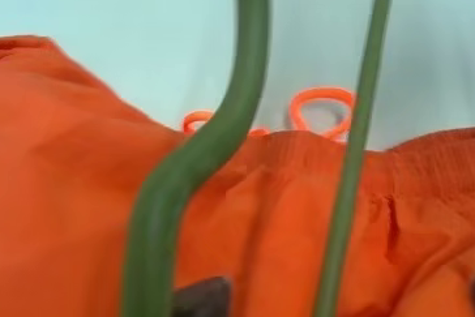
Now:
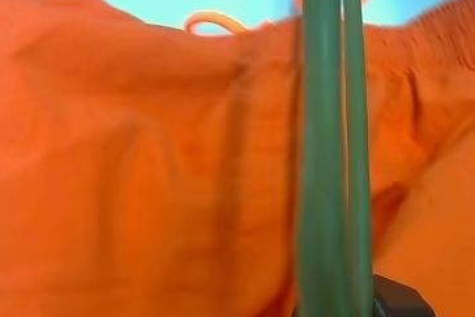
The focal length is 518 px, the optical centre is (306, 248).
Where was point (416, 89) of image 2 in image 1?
[395, 214]
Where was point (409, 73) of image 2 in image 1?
[389, 198]
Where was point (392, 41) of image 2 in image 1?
[375, 165]
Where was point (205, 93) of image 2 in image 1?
[203, 197]
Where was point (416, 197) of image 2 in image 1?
out of view
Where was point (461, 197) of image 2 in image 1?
out of view
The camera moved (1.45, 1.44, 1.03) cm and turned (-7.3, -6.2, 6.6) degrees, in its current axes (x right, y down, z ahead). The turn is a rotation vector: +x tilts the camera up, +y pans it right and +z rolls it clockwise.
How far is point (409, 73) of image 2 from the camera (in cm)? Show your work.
In image 1: (389, 198)
Lens distortion: small
Corrected for the turn = (389, 198) rotated by (7.3, 6.2, -6.6) degrees = (440, 115)
Disparity in y = 115 - 73 = 42 px
Pixels from centre = 115 - 248 = -133 px
Depth = (focal length · move down - pixels from centre · move ahead) / disparity = (518 · 1.44 - (-133) · 1.03) / 42 = (745.92 - (-136.99)) / 42 = 882.91 / 42 = 21.0 cm
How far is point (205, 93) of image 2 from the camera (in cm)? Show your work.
In image 1: (203, 197)
Lens distortion: small
Corrected for the turn = (203, 197) rotated by (7.3, 6.2, -6.6) degrees = (250, 140)
Disparity in y = 140 - 93 = 47 px
Pixels from centre = 140 - 248 = -108 px
Depth = (focal length · move down - pixels from centre · move ahead) / disparity = (518 · 1.44 - (-108) · 1.03) / 47 = (745.92 - (-111.24)) / 47 = 857.16 / 47 = 18.2 cm
